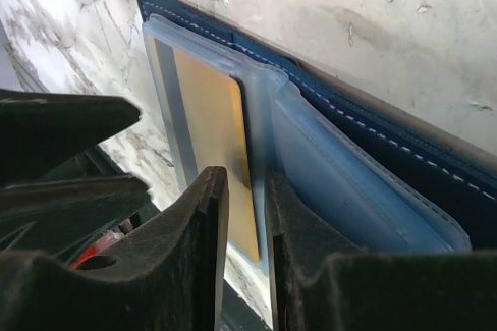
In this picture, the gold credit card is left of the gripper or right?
Left.
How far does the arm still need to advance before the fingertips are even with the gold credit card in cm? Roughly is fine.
2cm.
